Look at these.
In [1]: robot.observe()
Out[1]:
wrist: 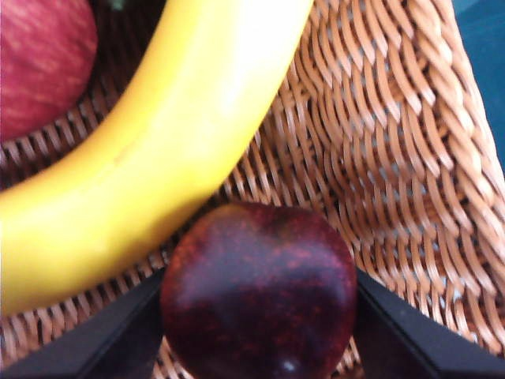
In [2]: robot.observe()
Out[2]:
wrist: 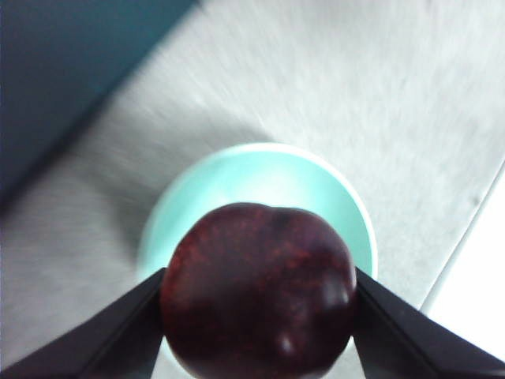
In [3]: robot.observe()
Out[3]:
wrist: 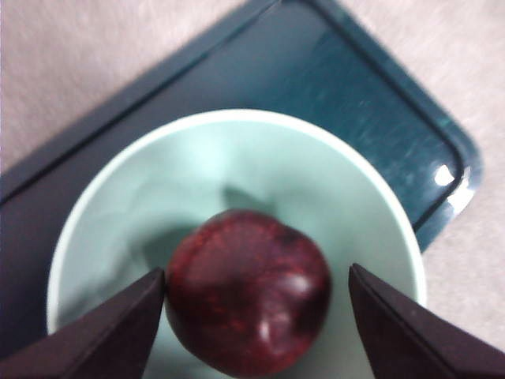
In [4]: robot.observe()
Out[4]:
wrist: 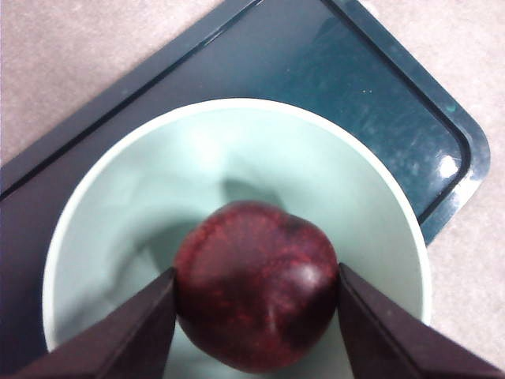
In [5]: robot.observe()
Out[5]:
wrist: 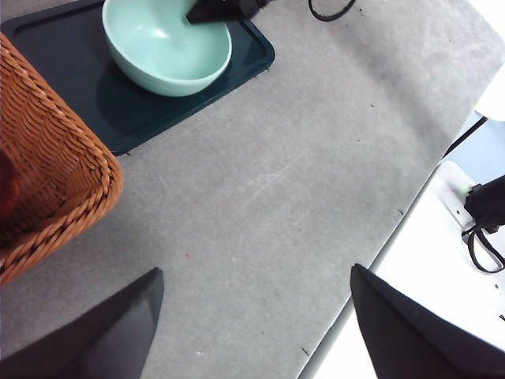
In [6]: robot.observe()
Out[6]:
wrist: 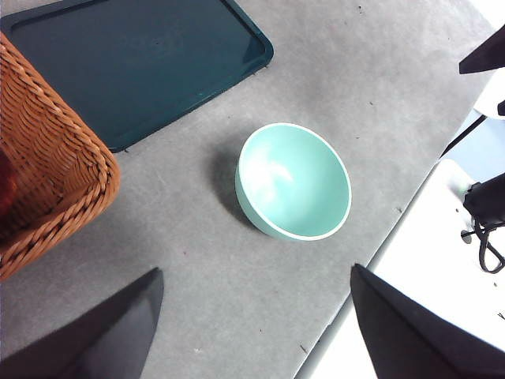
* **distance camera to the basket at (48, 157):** 28 cm.
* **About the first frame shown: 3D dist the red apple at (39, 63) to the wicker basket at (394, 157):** 11 cm.
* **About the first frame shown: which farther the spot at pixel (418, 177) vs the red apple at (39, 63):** The spot at pixel (418, 177).
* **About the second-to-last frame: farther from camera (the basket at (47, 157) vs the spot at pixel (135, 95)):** The spot at pixel (135, 95).
